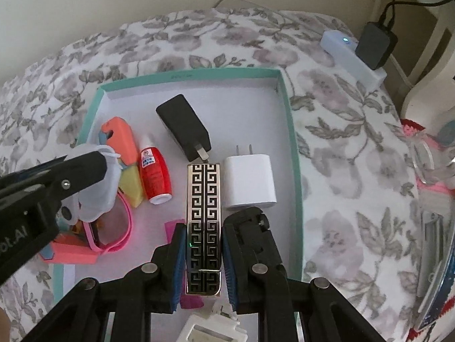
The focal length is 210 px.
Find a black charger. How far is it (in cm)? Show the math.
Pixel: (183, 127)
Opposite edges: (173, 136), (198, 118)
Apparent size = √((198 - 173)² + (136 - 118)²) = 31 px
Real size ≈ 2.7 cm
Depth = focal length · real size / apparent size = 210 · 2.7 / 31 = 18.3 cm
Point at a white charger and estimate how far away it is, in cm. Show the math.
Pixel: (250, 184)
Opposite edges: (246, 155), (249, 206)
Apparent size = √((249 - 246)² + (206 - 155)²) = 51 px
Real size ≈ 4.3 cm
Depth = focal length · real size / apparent size = 210 · 4.3 / 51 = 17.7 cm
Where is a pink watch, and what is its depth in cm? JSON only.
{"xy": [111, 234], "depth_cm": 19.1}
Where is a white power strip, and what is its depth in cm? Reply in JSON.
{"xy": [351, 57], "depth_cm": 20.3}
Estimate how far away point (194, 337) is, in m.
0.125
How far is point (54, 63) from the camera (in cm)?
36.4
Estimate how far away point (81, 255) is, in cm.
15.4
